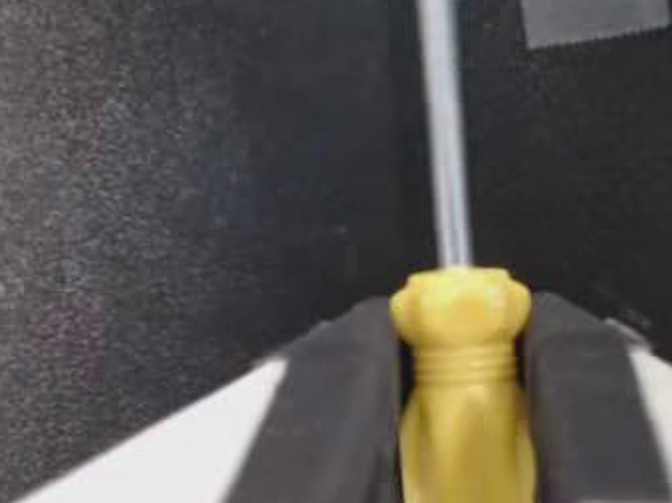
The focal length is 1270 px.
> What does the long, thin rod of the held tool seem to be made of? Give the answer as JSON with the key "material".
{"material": "metal"}
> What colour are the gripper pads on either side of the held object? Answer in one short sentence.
The gripper pads are dark grey.
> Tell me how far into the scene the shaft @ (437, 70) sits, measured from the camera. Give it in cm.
15.0 cm
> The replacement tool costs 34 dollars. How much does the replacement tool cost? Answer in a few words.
34 dollars
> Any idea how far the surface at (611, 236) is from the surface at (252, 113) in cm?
4.9 cm
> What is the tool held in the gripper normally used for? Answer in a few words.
Turning screws
